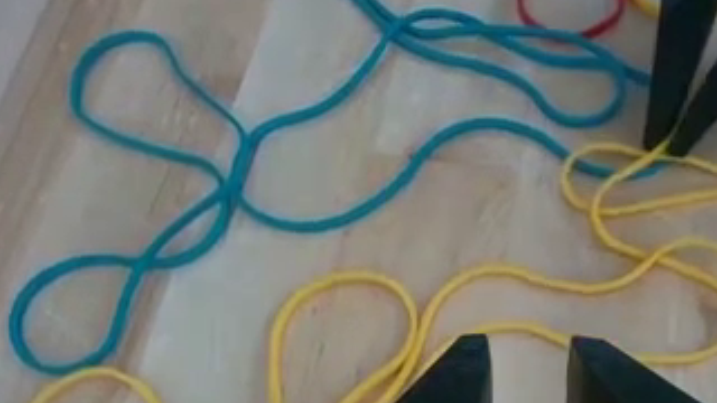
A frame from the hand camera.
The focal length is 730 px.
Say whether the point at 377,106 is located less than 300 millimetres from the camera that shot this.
yes
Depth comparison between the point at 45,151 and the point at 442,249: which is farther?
point at 45,151
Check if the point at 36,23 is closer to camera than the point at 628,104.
no
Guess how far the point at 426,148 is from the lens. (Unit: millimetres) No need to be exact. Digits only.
214
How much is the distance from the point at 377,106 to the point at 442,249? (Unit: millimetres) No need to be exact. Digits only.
52
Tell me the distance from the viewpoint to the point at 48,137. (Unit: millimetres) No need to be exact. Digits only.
239
